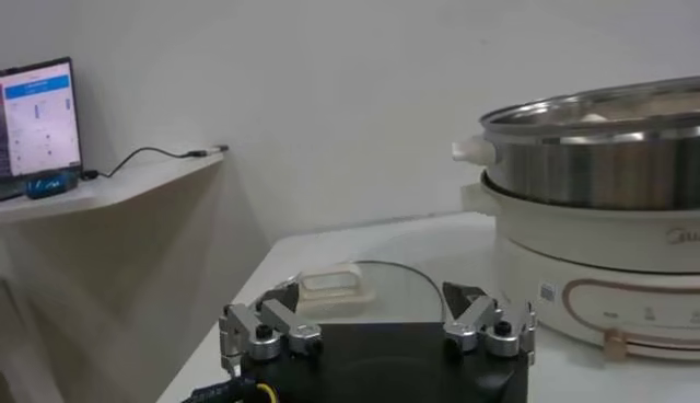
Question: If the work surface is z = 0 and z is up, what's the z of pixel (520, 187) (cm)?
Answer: approx. 15.8 centimeters

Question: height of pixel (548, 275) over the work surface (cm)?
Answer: approx. 7.5 centimeters

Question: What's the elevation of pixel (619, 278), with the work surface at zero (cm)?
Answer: approx. 8.8 centimeters

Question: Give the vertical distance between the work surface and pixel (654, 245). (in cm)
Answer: approx. 11.9 centimeters

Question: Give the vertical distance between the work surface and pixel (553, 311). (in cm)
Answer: approx. 3.8 centimeters

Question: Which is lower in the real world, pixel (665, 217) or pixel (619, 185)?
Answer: pixel (665, 217)

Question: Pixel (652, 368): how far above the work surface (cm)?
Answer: approx. 0.0 centimeters

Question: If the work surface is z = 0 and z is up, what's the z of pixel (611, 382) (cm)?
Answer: approx. 0.0 centimeters

